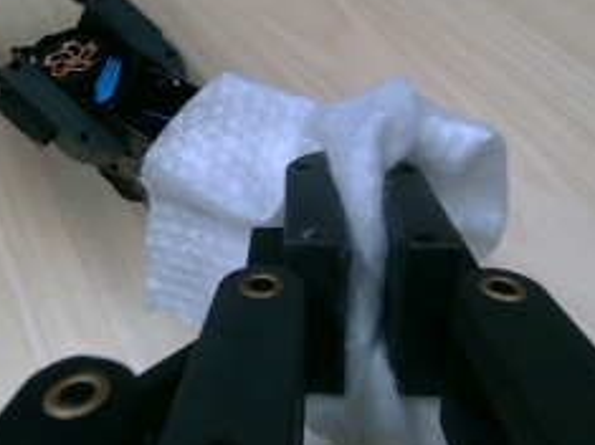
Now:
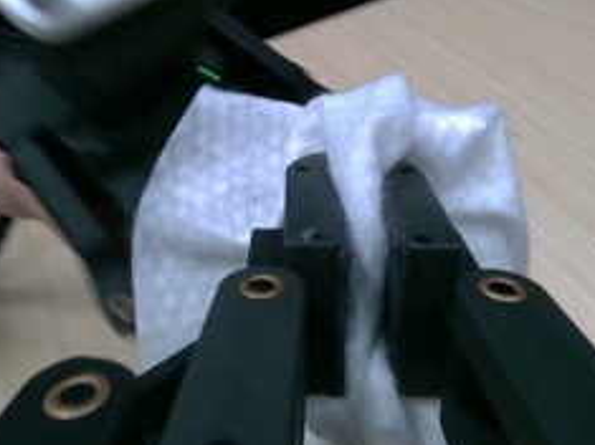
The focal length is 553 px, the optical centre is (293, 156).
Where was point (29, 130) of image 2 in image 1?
moved
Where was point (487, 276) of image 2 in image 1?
on the gripper
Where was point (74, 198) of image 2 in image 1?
moved
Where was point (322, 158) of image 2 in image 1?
moved
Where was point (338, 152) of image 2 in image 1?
moved
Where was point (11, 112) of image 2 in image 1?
moved
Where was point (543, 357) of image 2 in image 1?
on the gripper
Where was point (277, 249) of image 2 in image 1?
on the gripper
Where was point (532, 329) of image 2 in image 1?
on the gripper
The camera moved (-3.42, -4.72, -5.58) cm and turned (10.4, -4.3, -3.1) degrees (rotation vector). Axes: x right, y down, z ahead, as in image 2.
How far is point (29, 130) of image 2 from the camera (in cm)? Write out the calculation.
Same point in image 1: it moved, so can't triangulate
Estimated depth ≈ 13.6 cm
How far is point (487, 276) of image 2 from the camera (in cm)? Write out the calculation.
Same point in image 1: it moves with the camera, so can't triangulate
Estimated depth ≈ 7.0 cm
